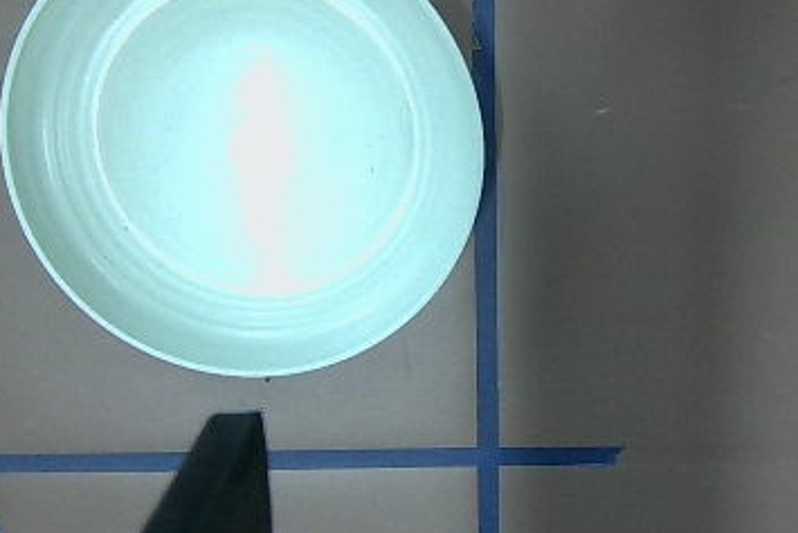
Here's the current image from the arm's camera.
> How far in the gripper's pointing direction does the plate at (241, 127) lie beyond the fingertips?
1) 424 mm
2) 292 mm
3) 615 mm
2
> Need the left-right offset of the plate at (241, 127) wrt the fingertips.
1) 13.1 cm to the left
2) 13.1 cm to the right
1
